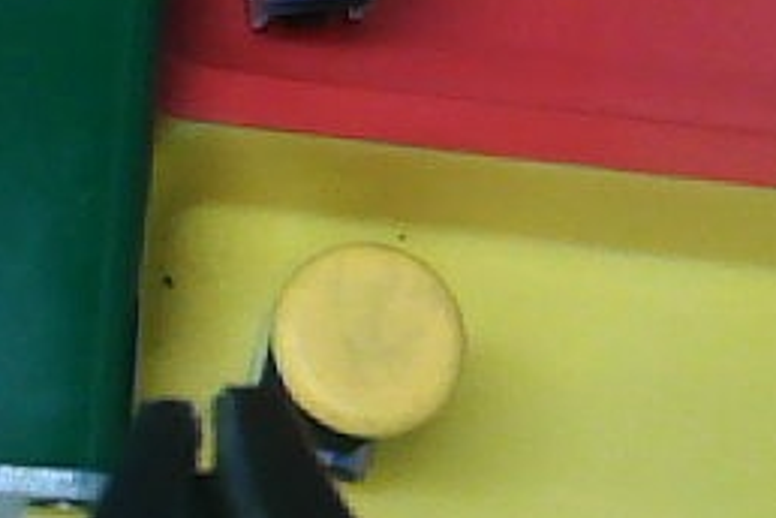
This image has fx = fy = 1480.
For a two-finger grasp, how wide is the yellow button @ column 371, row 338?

A grasp on the yellow button @ column 371, row 338 requires a jaw opening of about 3.7 cm.

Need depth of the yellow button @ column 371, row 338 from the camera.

The scene depth at the yellow button @ column 371, row 338 is 28.4 cm.

